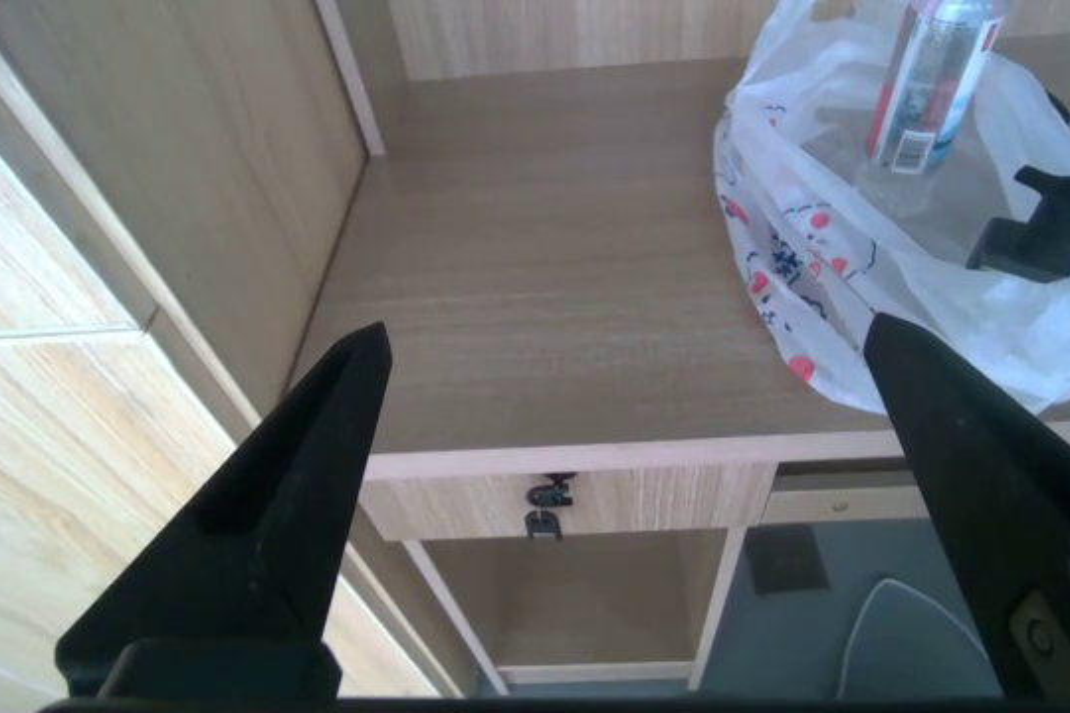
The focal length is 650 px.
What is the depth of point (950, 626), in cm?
94.3
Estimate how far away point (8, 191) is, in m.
0.244
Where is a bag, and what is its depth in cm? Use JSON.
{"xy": [853, 240], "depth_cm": 35.2}
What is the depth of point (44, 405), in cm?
34.0
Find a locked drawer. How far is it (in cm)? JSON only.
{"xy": [698, 496], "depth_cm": 44.6}
